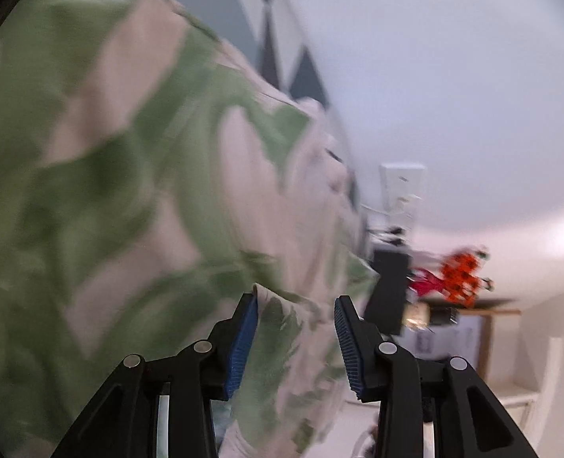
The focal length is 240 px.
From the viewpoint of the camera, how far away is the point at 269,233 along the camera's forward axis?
17.4 centimetres

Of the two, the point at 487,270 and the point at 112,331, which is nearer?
the point at 112,331

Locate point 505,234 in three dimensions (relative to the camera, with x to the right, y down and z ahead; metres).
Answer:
(0.705, 0.010, 0.531)

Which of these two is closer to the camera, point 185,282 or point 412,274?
point 185,282

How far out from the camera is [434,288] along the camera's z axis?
73.8 centimetres

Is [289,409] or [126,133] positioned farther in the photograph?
[289,409]

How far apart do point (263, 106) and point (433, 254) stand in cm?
86.1

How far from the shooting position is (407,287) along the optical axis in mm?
738

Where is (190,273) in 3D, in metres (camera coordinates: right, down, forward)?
(-0.043, 0.021, 0.108)

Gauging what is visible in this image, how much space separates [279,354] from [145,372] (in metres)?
0.14

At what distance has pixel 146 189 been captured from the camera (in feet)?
0.28

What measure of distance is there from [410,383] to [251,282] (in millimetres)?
112

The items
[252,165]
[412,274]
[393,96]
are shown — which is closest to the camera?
[252,165]

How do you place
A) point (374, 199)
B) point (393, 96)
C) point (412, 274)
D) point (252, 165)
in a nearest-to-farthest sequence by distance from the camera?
1. point (252, 165)
2. point (393, 96)
3. point (374, 199)
4. point (412, 274)

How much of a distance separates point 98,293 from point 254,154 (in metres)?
0.12

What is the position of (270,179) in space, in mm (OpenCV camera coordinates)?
(-8, -36, 176)

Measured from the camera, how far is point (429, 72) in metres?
0.24

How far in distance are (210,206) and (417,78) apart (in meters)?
0.34

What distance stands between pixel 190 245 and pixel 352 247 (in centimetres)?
40.4

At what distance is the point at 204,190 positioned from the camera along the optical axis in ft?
0.39

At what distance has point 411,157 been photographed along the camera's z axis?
40.8 centimetres

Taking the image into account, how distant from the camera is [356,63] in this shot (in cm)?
27.2

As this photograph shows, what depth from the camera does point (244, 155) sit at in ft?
0.48
